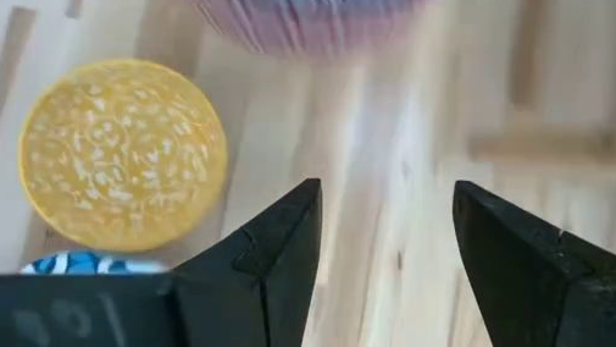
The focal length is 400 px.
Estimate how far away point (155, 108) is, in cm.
27.6
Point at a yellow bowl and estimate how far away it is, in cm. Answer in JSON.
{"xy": [122, 152], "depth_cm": 27.1}
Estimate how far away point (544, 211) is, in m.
0.37
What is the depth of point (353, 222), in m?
0.33
